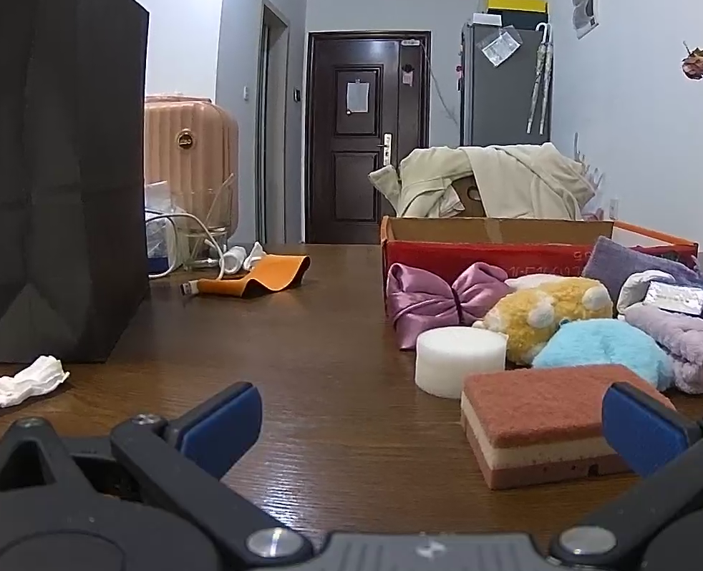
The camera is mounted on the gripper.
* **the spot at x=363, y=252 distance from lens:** 0.84 m
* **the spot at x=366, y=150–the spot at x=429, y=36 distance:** 1.25 m
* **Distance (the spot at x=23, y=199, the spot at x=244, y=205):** 3.34 m
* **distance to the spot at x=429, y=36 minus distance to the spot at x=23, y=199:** 4.27 m
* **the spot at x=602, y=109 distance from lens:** 2.07 m
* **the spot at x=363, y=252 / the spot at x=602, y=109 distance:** 1.78 m
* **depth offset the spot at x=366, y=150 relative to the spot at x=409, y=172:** 3.54 m
